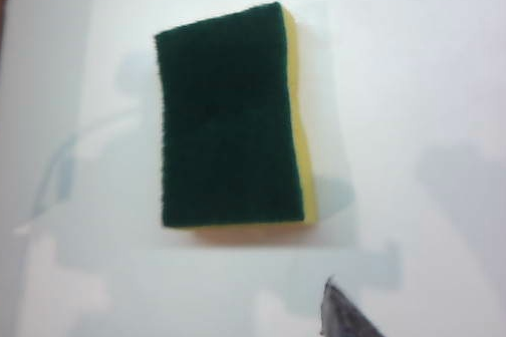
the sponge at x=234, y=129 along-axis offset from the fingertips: 0.12 m
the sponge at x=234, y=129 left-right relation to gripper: right
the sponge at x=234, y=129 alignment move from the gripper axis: right: 0.02 m, down: 0.04 m
